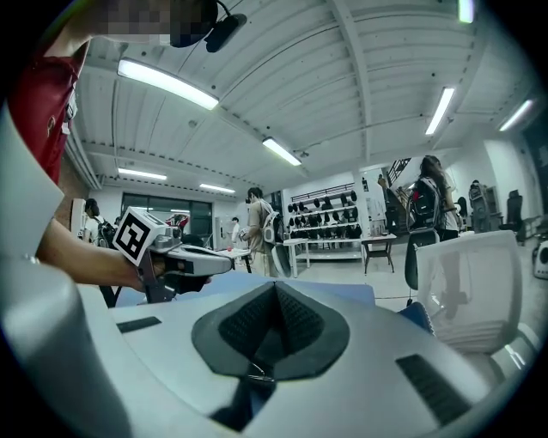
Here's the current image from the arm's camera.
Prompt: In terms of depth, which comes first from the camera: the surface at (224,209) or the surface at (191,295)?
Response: The surface at (191,295) is closer.

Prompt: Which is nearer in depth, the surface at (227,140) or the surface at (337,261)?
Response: The closer one is the surface at (227,140).

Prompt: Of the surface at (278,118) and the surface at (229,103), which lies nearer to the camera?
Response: Should be the surface at (229,103).

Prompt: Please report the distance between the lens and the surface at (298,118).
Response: 1.96 m.

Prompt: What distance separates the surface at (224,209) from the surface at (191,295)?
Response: Close to 5.24 m.

